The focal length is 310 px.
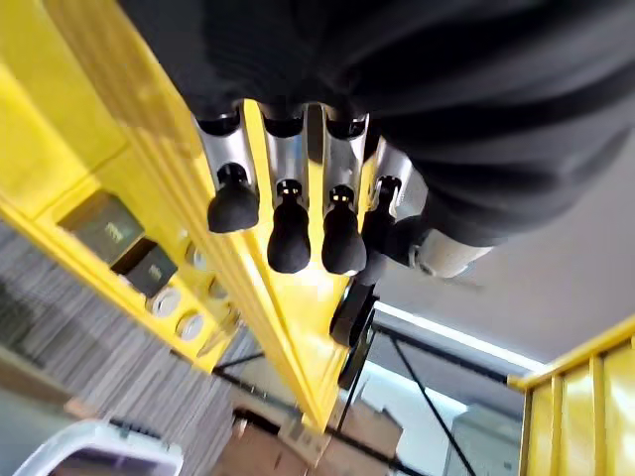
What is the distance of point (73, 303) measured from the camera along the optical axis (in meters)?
0.825

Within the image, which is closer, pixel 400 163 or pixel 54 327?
pixel 400 163

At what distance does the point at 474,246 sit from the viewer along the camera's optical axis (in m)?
0.090

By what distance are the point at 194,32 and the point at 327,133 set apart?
4.7 centimetres

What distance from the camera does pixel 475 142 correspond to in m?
0.054

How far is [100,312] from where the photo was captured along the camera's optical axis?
91.0cm

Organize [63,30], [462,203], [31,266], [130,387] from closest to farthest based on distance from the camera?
[462,203]
[63,30]
[31,266]
[130,387]

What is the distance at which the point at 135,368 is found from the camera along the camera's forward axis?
3.594 ft

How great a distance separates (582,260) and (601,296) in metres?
0.213

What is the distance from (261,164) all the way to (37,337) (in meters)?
0.939

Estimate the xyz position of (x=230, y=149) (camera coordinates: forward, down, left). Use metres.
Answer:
(0.107, -0.037, 0.032)

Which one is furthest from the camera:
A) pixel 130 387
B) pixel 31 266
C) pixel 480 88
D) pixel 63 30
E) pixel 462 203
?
pixel 130 387

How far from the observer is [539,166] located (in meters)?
0.053

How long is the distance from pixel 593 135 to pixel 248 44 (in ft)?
0.213

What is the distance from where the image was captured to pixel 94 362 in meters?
0.936

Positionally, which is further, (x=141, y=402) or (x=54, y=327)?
(x=141, y=402)

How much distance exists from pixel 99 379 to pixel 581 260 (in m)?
1.674

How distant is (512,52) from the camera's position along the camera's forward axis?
4.1 cm

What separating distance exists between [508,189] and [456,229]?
24mm

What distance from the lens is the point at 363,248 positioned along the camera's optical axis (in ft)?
0.371

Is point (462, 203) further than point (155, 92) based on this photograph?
No

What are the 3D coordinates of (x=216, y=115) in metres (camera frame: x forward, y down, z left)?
(0.097, -0.044, 0.033)

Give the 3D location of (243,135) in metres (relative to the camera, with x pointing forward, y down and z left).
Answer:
(0.107, -0.042, 0.028)
